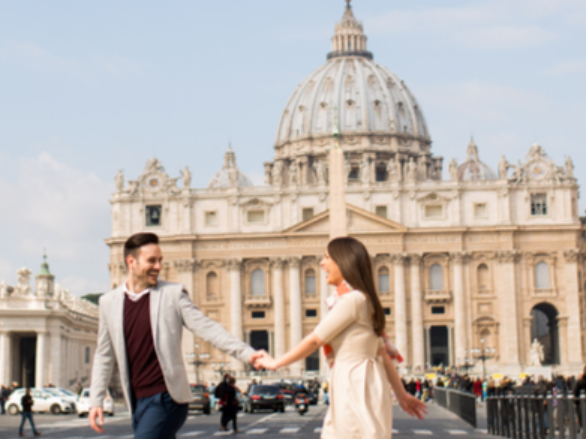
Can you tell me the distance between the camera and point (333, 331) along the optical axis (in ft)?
21.7

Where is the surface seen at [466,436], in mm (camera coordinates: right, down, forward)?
(3756, 4726, 29159)

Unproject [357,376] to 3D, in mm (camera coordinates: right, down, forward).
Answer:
(319, 793, 6681)

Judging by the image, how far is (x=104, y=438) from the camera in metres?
28.1

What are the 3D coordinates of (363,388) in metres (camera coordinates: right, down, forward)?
(0.35, 0.85, 6.65)

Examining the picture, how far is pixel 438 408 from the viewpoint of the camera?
63.7m

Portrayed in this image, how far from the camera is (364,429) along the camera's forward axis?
660 centimetres

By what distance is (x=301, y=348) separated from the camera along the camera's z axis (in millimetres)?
6729

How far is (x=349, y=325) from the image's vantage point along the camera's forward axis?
667 centimetres

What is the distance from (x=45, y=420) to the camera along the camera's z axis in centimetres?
5369

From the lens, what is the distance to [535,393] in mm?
26813

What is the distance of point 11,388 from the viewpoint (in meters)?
79.3
